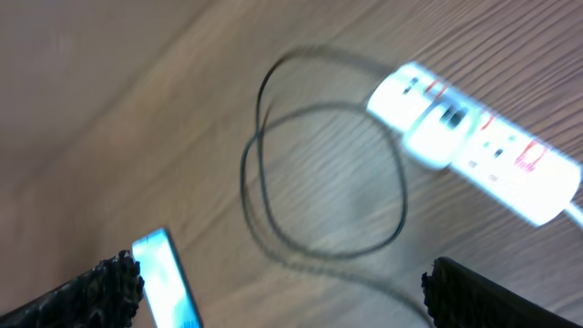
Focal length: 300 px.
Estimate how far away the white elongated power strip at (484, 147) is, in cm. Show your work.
Physical size ≈ 6.9 cm
Edges: (466, 178), (503, 118)
Apparent size = √((503 - 466)² + (178 - 118)²) = 70 px
Distance = focal length × physical size / apparent size = 300 × 6.9 / 70 = 29.6 cm
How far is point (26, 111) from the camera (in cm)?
44.3
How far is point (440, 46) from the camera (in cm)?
33.3
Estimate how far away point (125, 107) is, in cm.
49.2
